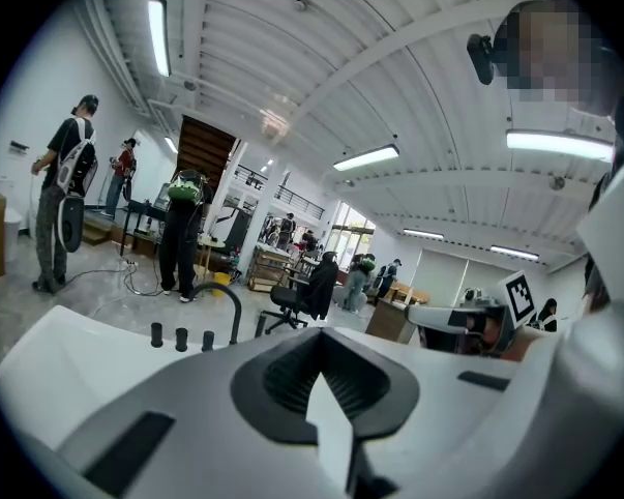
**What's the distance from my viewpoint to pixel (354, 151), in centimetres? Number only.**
228.0

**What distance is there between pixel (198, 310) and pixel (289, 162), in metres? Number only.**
2.966

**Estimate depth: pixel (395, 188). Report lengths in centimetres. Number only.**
284.8

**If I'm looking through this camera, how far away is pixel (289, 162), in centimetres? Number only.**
295.1

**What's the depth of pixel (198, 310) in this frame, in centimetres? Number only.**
147.8

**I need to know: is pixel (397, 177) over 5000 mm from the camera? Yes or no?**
no

